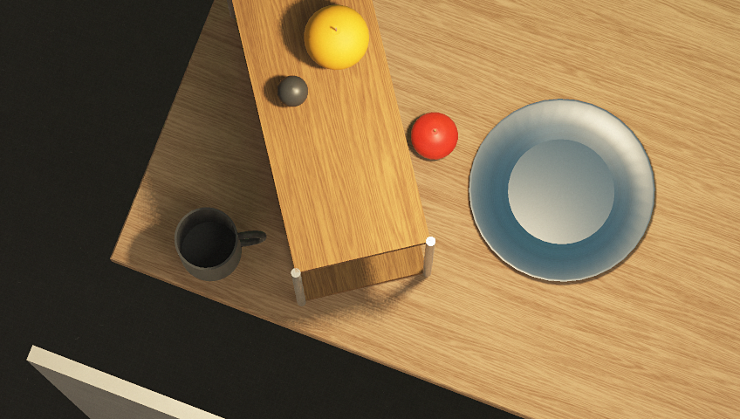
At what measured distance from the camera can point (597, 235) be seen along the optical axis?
12.236ft

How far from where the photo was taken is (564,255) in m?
3.72

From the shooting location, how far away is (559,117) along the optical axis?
147.63 inches

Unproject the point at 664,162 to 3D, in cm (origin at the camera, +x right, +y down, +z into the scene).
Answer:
(40.0, -6.3, 375.2)

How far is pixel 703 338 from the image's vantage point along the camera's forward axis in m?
3.71

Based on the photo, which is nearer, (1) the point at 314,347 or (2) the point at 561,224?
(2) the point at 561,224

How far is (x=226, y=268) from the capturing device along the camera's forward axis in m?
3.67

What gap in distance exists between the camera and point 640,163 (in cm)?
373.5

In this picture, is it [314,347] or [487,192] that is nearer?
[487,192]

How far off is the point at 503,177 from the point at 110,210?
1.05m

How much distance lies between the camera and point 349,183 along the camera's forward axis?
3474mm

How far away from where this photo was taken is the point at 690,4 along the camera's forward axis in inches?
149.16

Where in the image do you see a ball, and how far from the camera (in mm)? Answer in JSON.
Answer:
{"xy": [292, 91], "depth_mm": 3453}

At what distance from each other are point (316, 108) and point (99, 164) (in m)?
1.19

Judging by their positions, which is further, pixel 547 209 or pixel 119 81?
pixel 119 81

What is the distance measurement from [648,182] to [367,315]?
1.375 ft

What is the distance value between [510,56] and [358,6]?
0.34 m

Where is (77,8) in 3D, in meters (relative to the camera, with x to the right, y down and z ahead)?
(-0.493, -0.339, 4.656)
